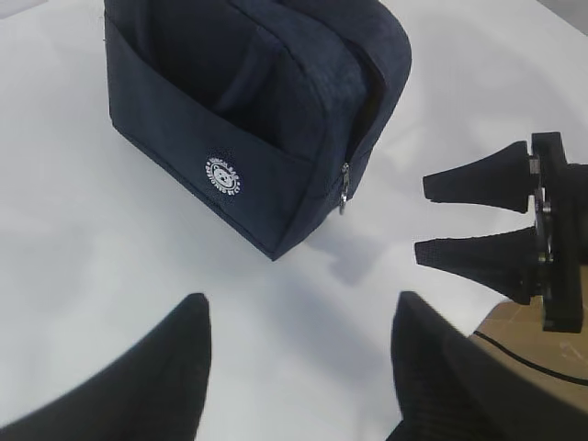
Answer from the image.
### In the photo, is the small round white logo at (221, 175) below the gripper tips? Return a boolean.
False.

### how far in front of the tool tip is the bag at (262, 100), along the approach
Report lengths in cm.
19.1 centimetres.

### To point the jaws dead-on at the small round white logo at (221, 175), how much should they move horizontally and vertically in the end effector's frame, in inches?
2.4 inches left and 1.3 inches down.

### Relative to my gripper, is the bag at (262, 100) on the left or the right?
Left.

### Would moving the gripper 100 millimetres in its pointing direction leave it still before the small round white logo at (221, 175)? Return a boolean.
True

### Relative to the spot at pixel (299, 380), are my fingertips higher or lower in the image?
Higher.

